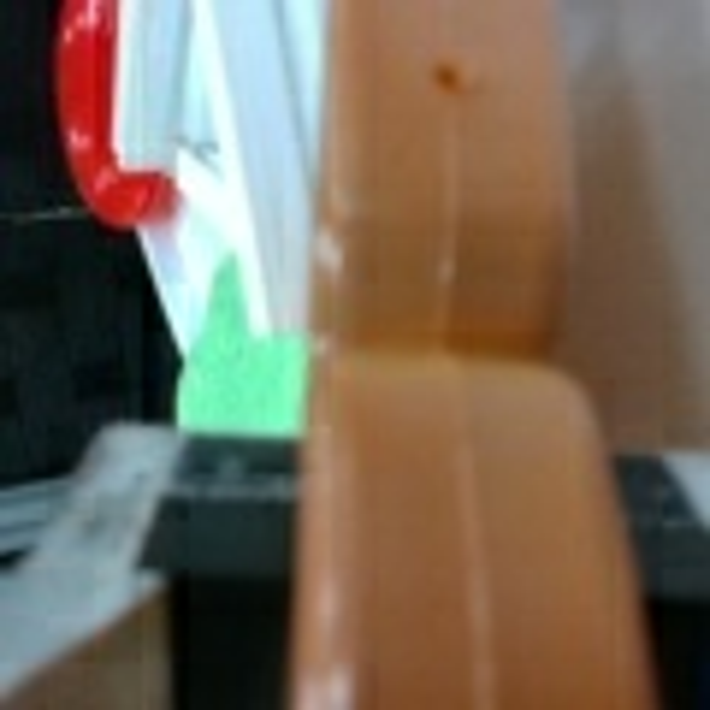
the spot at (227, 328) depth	19.7 cm
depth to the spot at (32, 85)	56.2 cm
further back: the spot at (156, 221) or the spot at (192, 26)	the spot at (156, 221)
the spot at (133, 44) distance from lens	17.9 cm
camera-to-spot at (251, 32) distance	13.1 cm
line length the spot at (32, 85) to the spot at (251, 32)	49.2 cm
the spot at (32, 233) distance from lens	60.3 cm
